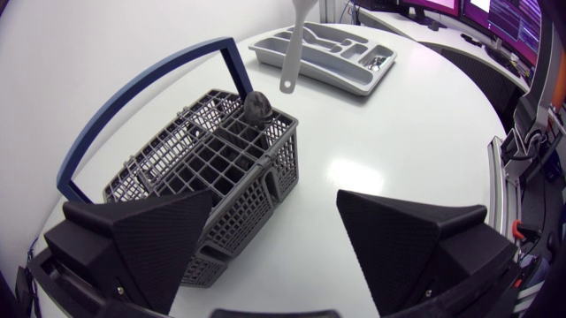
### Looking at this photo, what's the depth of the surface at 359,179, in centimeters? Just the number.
28.2

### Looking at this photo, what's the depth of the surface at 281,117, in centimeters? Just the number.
21.5

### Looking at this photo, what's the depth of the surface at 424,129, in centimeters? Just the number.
32.2

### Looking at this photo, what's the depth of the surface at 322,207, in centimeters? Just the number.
26.4

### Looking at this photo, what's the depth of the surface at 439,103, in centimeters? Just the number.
36.4

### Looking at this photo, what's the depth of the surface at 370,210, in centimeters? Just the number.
7.9

